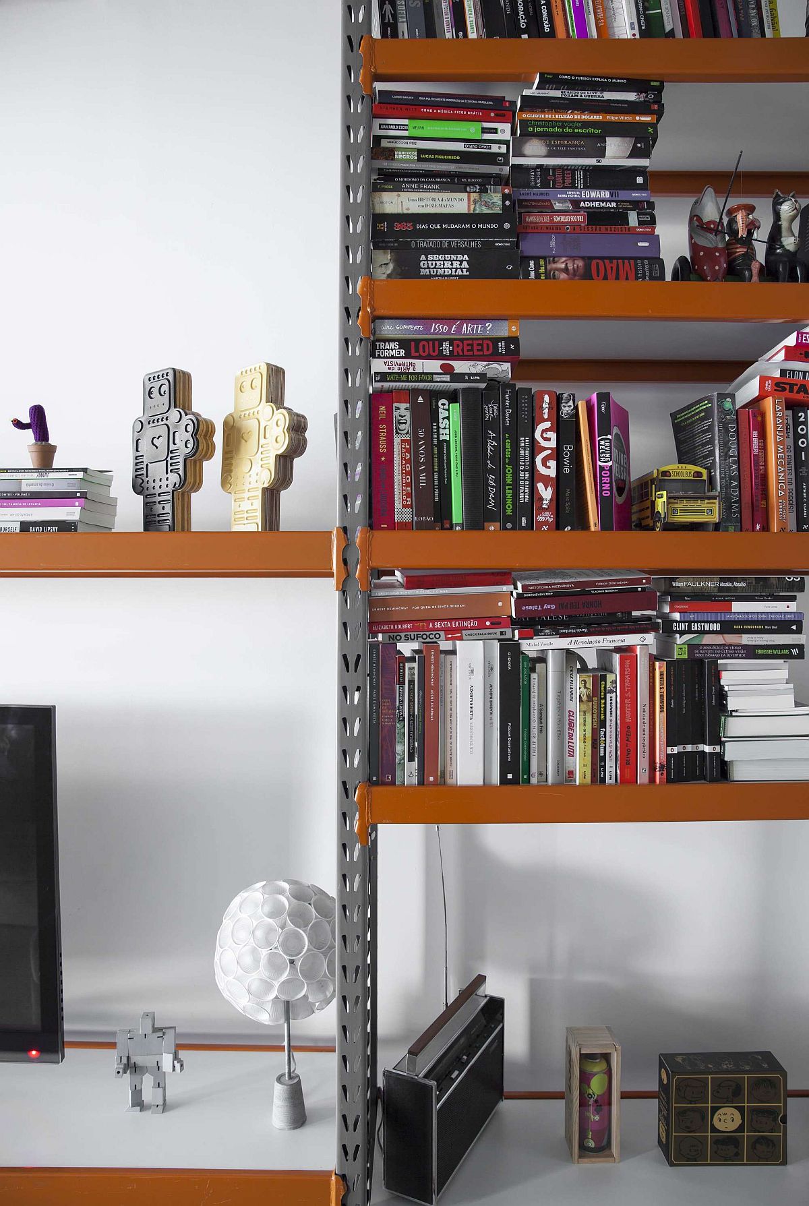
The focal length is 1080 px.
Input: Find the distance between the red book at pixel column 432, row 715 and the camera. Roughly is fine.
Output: Looks like 1.7 metres.
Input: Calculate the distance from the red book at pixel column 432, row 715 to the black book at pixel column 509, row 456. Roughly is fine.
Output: That's roughly 0.4 metres.
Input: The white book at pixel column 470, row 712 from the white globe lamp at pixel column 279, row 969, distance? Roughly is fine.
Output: It comes to 0.5 metres.
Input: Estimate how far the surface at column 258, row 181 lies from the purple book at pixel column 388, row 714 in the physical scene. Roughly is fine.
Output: My estimate is 1.1 metres.
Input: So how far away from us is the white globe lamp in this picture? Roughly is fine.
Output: Depth: 1.8 metres.
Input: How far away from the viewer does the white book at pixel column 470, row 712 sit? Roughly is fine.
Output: The depth is 1.7 metres.
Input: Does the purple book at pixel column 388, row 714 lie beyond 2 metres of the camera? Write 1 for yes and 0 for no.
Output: 0
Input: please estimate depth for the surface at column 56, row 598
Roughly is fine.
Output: Roughly 2.2 metres.
